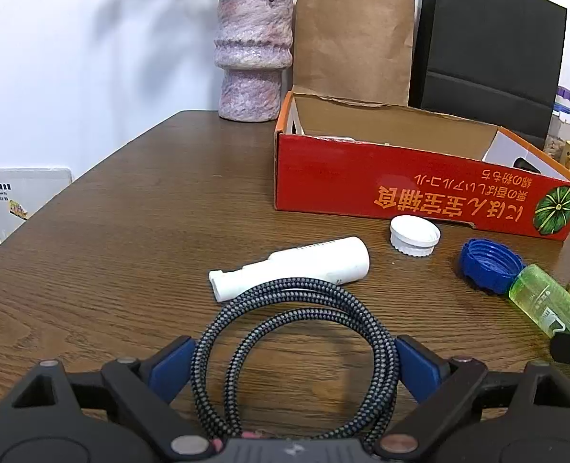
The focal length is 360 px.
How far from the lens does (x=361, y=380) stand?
16.4 centimetres

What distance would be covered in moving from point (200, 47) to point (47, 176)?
537 mm

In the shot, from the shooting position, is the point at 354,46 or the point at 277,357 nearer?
the point at 277,357

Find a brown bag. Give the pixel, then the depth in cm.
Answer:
(351, 39), 52.7 cm

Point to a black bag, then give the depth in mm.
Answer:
(492,44), 448 mm

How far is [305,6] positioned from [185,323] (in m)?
0.56

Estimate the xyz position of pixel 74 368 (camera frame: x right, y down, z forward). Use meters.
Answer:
(-0.111, 0.070, 0.155)

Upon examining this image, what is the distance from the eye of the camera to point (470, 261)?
0.23m

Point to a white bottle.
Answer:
(293,264)

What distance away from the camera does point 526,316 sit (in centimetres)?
20.6

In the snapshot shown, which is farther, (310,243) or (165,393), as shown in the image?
(310,243)

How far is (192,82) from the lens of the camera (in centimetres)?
65.7

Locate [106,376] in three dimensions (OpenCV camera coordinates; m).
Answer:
(-0.048, 0.038, 0.081)

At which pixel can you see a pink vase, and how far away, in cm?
(252, 53), 50.3 cm

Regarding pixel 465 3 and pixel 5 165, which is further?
pixel 5 165

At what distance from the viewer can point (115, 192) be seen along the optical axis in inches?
12.99

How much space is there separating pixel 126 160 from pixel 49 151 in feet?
1.84

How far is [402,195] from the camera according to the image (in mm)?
293

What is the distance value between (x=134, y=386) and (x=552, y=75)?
68.7 cm

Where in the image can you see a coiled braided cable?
(293,316)

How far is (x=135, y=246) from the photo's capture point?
0.25 meters

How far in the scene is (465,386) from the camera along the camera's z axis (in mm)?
76
